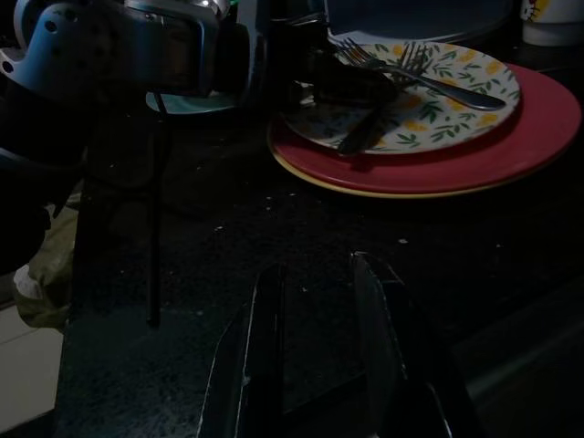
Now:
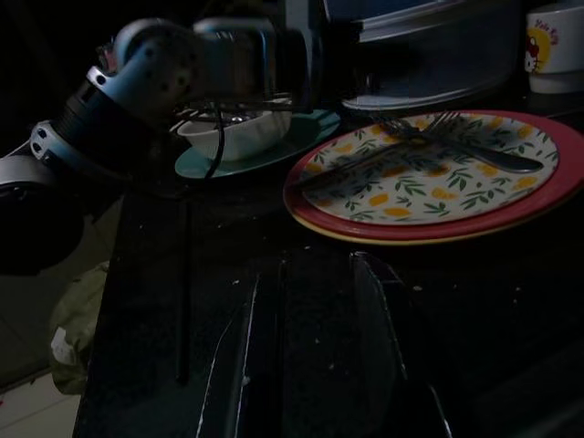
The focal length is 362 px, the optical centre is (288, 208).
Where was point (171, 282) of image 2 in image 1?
[149, 225]
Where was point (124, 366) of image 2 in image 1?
[105, 310]
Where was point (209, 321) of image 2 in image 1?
[192, 267]
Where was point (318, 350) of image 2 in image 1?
[304, 299]
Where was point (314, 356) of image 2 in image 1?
[301, 304]
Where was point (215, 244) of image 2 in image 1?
[195, 187]
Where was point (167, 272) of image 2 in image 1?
[144, 215]
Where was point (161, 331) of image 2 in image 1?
[142, 276]
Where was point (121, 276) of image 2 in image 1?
[94, 218]
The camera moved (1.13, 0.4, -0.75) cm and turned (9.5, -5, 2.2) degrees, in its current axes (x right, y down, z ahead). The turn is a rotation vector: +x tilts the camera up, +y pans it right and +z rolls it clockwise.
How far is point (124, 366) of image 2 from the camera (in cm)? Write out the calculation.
In image 1: (105, 310)
Lens distortion: small
Without the rotation = (105, 310) rotated by (-9.5, 5, -2.2) degrees = (138, 380)
Disparity in x = 138 − 124 = 14 px
Pixels from centre = 138 − 288 = -150 px
Depth = (focal length × move right − pixels from centre × move ahead) ÷ disparity = (362 × 1.13 − (-150) × (-0.75)) ÷ 14 = (409.06 − 112.5) ÷ 14 = 296.56 ÷ 14 = 21.2 cm
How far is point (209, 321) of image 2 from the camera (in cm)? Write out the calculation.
In image 1: (192, 267)
Lens distortion: small
Without the rotation = (192, 267) rotated by (-9.5, 5, -2.2) degrees = (225, 332)
Disparity in x = 225 − 209 = 16 px
Pixels from centre = 225 − 288 = -63 px
Depth = (focal length × move right − pixels from centre × move ahead) ÷ disparity = (362 × 1.13 − (-63) × (-0.75)) ÷ 16 = (409.06 − 47.25) ÷ 16 = 361.81 ÷ 16 = 22.6 cm
